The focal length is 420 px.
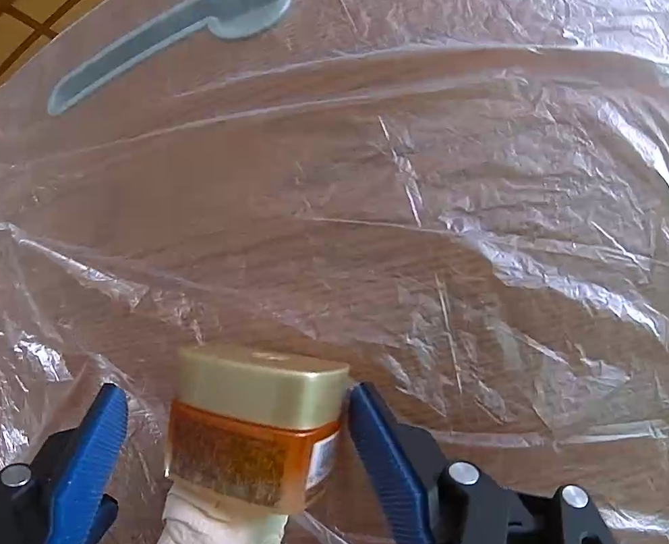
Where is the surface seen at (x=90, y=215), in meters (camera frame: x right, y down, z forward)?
(-0.111, -0.028, 0.167)

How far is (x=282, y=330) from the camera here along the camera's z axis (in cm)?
13.6

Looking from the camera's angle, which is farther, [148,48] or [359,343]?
[148,48]

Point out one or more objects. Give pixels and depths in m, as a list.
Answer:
- orange plastic jar (253, 445): 0.086 m
- grey strip (260, 13): 0.160 m
- plastic-covered table (462, 243): 0.126 m

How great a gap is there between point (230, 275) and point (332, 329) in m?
0.041

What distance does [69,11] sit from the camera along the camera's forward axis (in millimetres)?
1053

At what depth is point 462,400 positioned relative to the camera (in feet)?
0.392

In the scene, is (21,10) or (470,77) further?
(21,10)

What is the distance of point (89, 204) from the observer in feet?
0.553

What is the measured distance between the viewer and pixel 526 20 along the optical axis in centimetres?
13.0

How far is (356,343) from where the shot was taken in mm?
130

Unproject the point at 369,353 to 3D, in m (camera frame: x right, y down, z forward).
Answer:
(0.011, 0.025, 0.128)

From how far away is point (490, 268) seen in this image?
0.123m

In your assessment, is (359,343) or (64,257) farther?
(64,257)

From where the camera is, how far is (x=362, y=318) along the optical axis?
0.131 m

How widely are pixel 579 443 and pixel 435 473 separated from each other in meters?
0.066

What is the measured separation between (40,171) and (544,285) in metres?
0.244

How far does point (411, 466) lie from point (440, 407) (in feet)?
0.146
